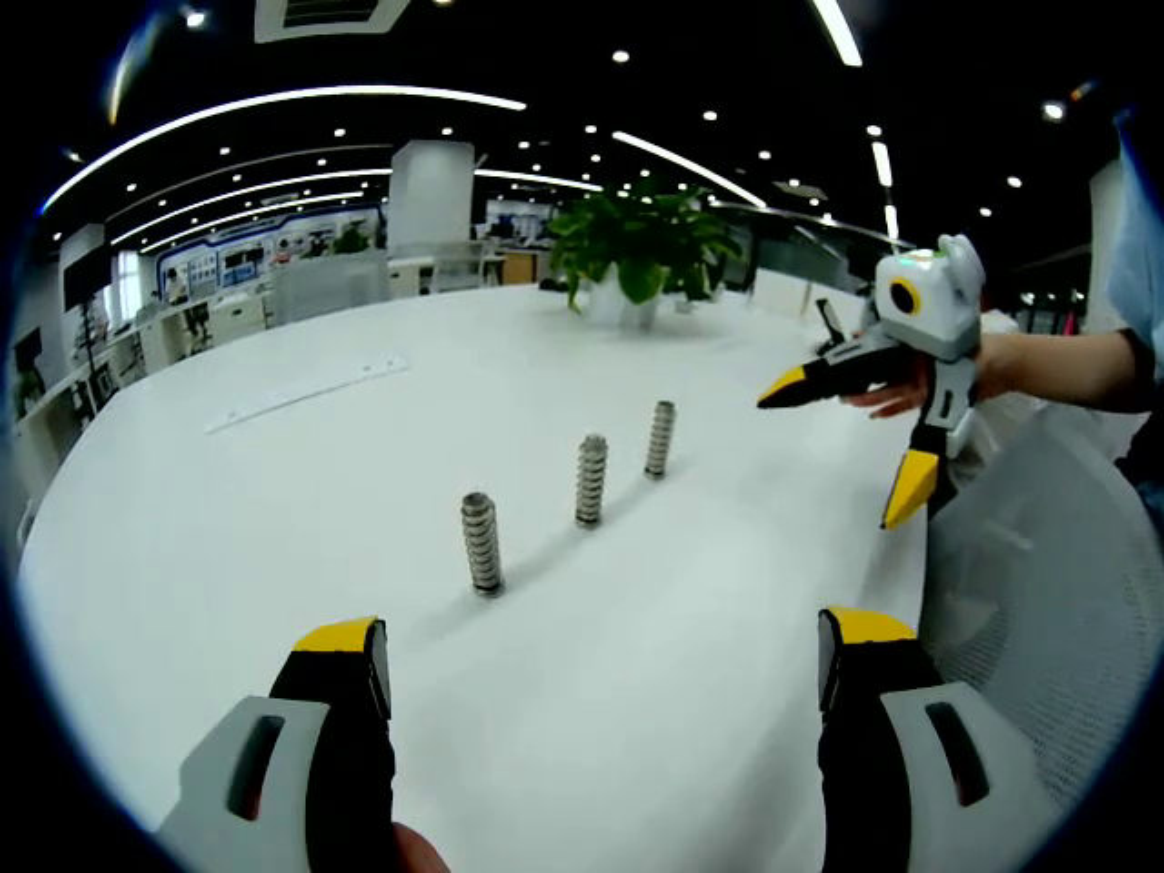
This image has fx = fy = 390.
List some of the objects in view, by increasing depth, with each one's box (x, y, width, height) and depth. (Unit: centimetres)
1. metal spring: [462, 493, 42, 104], 15.7 cm
2. metal spring: [575, 435, 32, 92], 21.1 cm
3. metal spring: [644, 400, 33, 80], 26.7 cm
4. white ruler: [206, 355, 201, 80], 36.1 cm
5. green potted plant: [549, 180, 191, 149], 58.6 cm
6. green potted plant: [333, 224, 36, 31], 225.7 cm
7. grey mesh chair: [433, 242, 51, 51], 277.9 cm

